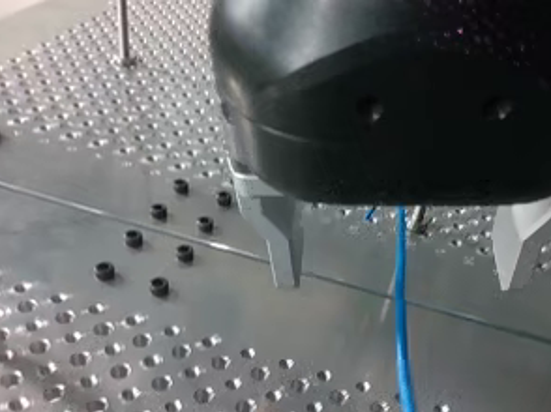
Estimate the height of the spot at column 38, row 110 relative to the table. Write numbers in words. Zero centimetres.
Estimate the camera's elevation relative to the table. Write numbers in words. Twenty-three centimetres.
